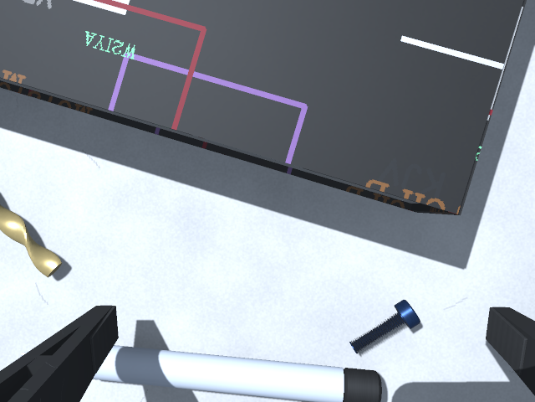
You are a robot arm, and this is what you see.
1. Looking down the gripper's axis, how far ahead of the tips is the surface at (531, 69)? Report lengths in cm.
2.3 cm
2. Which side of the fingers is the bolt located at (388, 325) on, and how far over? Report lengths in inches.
Right by 1.0 in
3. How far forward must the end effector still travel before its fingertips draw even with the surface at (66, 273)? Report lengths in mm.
17 mm
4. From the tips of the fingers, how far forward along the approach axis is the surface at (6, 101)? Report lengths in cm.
3.0 cm
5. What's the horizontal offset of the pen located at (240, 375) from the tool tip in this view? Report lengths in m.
Left by 0.017 m
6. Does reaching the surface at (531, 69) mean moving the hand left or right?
Right
